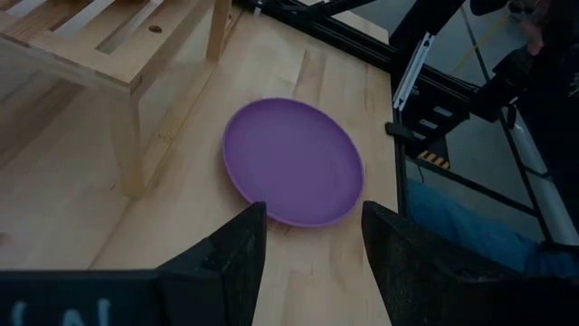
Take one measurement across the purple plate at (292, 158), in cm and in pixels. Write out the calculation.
True size ≈ 19.9 cm
Edge pixels: (232, 116), (353, 207)
Size in the image = √((353 − 232)² + (207 − 116)²) = 151 px
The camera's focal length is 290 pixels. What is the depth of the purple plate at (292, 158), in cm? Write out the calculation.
Depth = focal length × true size ÷ size in the image = 290 × 19.9 ÷ 151 = 38.2 cm
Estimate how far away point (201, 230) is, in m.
0.32
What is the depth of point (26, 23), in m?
0.18
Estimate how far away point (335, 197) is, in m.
0.40
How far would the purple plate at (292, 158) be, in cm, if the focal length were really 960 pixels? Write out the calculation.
Depth = focal length × true size ÷ size in the image = 960 × 19.9 ÷ 151 = 126.5 cm
